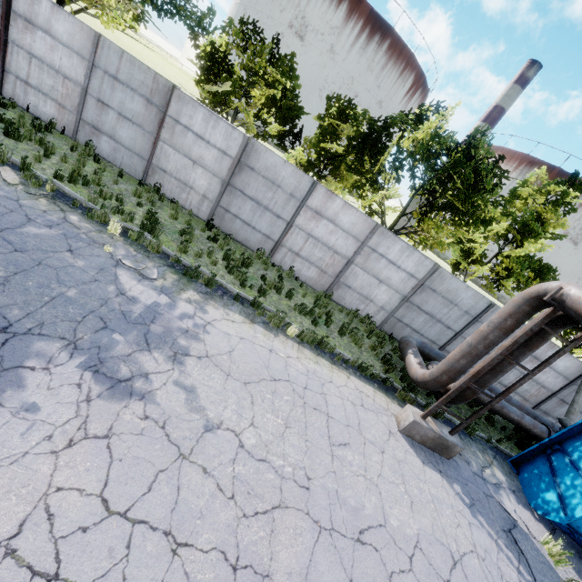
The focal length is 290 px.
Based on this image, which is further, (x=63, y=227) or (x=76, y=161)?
(x=76, y=161)

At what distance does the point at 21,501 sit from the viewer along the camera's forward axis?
3.20m

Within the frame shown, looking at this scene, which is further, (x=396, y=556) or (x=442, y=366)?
(x=442, y=366)

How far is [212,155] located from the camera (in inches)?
422

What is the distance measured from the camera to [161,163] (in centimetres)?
1111

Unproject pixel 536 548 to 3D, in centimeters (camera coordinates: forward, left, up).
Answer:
(718, -604, -636)

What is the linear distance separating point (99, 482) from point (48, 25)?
14.0 m

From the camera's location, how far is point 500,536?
6.92 m

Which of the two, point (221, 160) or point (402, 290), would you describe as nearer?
point (221, 160)

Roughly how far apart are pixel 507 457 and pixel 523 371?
4.71m

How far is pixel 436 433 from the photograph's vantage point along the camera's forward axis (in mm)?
7828

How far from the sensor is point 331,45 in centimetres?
5831

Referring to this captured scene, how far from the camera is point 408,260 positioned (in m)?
11.7

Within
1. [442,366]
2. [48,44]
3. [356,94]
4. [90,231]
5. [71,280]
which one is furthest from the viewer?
[356,94]

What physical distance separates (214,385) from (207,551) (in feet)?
8.51

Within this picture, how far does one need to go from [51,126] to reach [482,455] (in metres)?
19.2

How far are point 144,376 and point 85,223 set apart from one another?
16.3 feet

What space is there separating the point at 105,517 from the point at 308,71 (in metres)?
75.0

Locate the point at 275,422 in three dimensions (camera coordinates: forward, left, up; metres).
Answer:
(5.93, 0.32, -2.68)

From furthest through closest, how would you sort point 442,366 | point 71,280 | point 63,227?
point 442,366 > point 63,227 > point 71,280

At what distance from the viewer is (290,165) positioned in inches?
422

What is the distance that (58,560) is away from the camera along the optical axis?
9.92ft

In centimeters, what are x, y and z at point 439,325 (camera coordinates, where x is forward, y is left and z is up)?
(1265, -646, -148)
